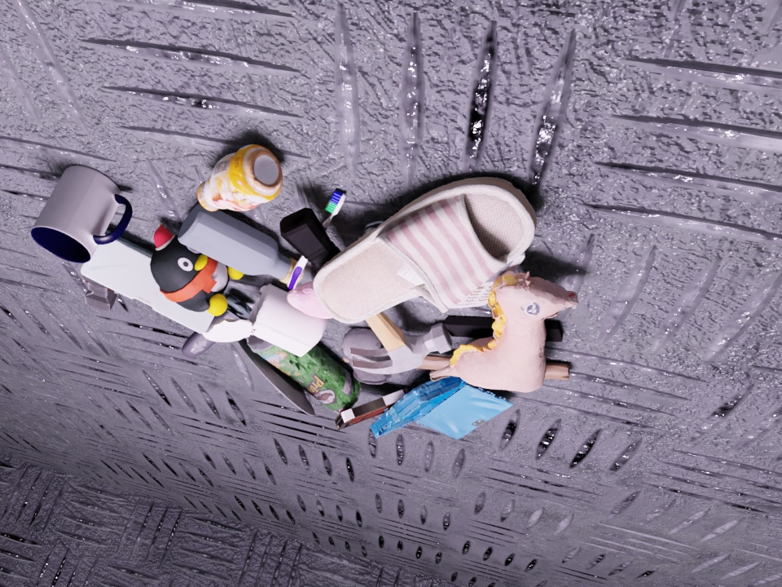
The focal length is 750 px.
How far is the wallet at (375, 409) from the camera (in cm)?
126.0
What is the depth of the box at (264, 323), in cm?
105.4
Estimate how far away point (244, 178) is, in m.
0.786
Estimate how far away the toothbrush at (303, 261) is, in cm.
89.6
